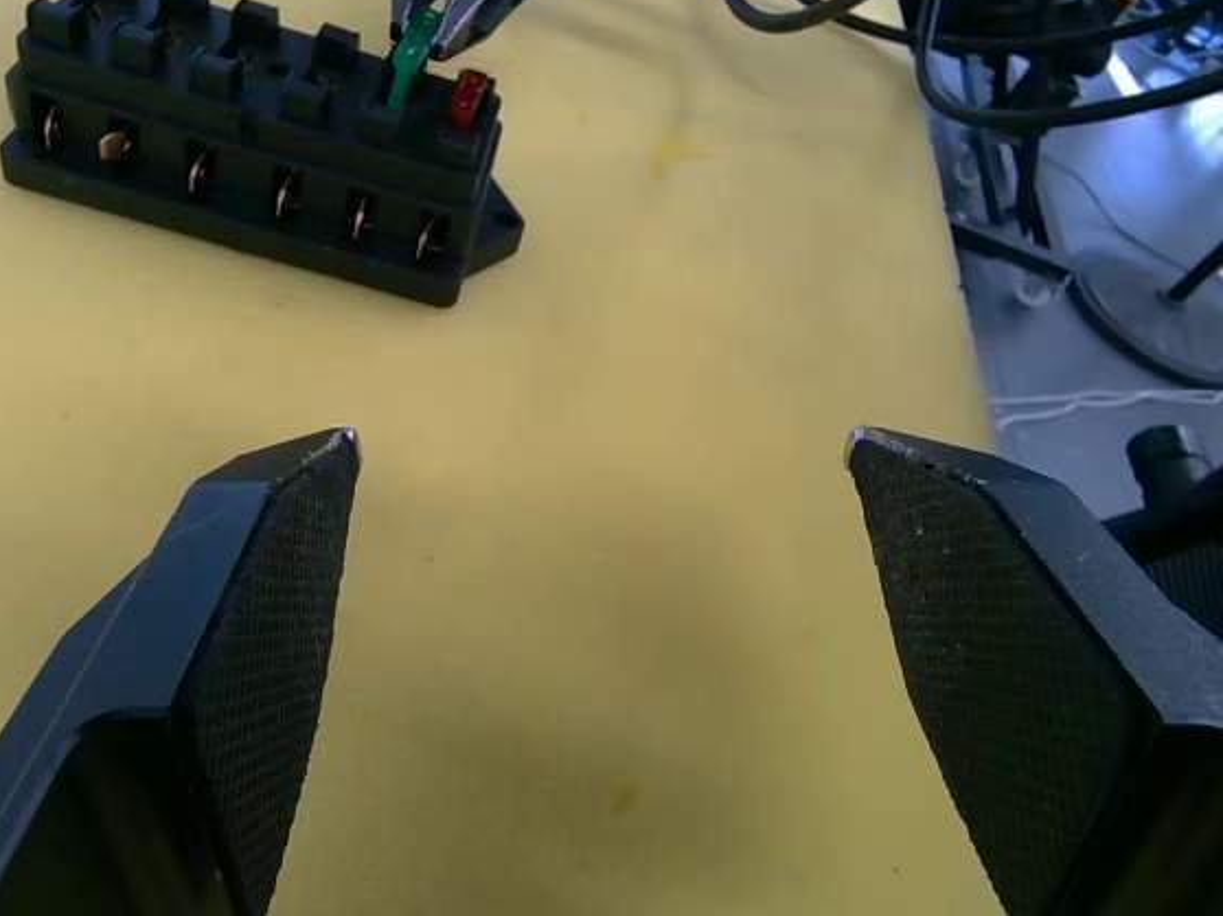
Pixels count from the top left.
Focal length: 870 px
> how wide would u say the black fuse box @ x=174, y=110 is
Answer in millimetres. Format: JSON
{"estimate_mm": 47}
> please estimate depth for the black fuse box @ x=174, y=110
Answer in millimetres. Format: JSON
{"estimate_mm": 167}
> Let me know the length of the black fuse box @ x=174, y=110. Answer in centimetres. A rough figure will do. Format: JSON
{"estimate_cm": 10}
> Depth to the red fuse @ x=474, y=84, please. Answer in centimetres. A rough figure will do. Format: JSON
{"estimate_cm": 17}
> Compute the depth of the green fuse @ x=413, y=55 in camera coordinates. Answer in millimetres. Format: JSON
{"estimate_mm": 167}
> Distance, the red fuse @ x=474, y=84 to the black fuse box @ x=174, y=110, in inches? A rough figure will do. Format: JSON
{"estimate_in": 2}
